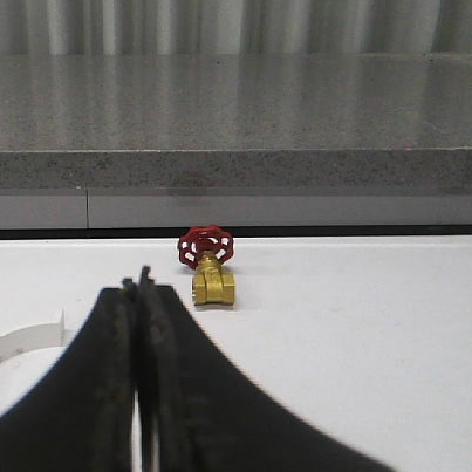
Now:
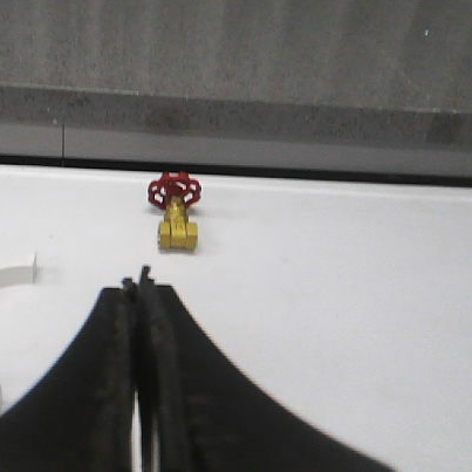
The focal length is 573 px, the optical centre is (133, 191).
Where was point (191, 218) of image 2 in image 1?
[226, 273]
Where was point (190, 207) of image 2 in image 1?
[224, 265]
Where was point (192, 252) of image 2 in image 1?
[231, 307]
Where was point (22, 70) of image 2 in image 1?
[44, 140]
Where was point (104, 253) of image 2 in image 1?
hidden
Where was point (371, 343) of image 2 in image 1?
[446, 387]
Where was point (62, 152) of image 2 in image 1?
[87, 223]
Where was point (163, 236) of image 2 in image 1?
[197, 289]
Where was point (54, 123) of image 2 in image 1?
[77, 189]
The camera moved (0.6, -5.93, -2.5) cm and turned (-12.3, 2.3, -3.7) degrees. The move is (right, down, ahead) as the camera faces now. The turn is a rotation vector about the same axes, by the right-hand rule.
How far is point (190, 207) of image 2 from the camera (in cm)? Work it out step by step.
In image 1: (224, 265)
Lens distortion: small
Without the rotation = (224, 265) rotated by (12.3, -2.3, 3.7) degrees = (199, 146)
Shift in y = 146 - 207 = -61 px
Pixels from centre = 146 - 191 = -45 px
Depth = (focal length × move down - pixels from centre × move ahead) / shift = (573 × (-5.93) - (-45) × (-2.5)) / (-61) = (-3397.89 - 112.5) / (-61) = -3510.39 / (-61) = 57.5 cm
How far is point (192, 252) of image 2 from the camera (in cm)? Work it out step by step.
In image 1: (231, 307)
Lens distortion: small
Without the rotation = (231, 307) rotated by (12.3, -2.3, 3.7) degrees = (202, 187)
Shift in y = 187 - 252 = -65 px
Pixels from centre = 187 - 191 = -4 px
Depth = (focal length × move down - pixels from centre × move ahead) / shift = (573 × (-5.93) - (-4) × (-2.5)) / (-65) = (-3397.89 - 10) / (-65) = -3407.89 / (-65) = 52.4 cm
